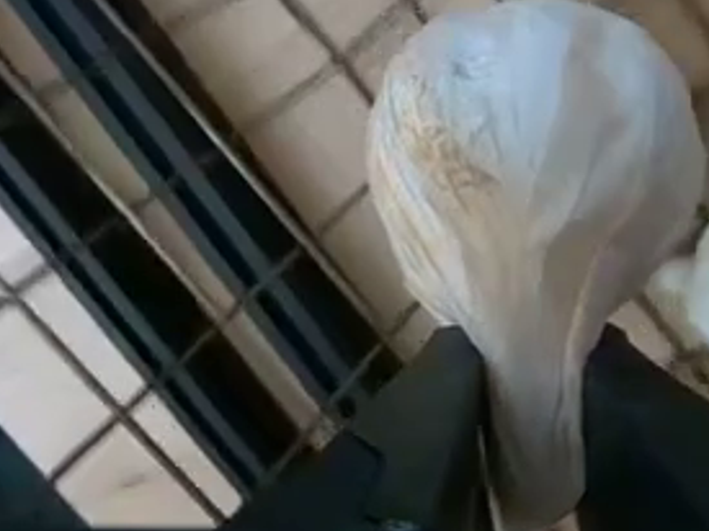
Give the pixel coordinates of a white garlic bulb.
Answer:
[534, 171]

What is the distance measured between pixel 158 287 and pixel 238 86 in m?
0.077

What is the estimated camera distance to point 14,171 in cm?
26.7

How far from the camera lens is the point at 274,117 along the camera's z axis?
238mm

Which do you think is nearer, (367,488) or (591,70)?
(367,488)

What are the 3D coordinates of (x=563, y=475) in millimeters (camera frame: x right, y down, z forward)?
(23, 23, 92)

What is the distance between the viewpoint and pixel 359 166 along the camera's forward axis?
0.761 feet

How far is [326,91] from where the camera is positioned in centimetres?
22.6

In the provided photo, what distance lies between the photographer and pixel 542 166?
0.091 meters

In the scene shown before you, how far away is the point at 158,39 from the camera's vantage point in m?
0.235

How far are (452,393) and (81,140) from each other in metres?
0.215

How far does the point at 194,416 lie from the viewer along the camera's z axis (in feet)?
0.956

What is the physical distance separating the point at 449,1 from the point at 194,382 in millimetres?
155

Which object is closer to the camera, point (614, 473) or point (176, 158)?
point (614, 473)

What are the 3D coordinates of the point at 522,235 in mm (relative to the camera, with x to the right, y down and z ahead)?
(19, -3, 92)

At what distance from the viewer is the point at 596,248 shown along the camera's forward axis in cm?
9.1

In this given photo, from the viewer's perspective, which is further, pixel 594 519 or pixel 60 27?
pixel 60 27

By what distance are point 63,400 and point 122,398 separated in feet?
0.121
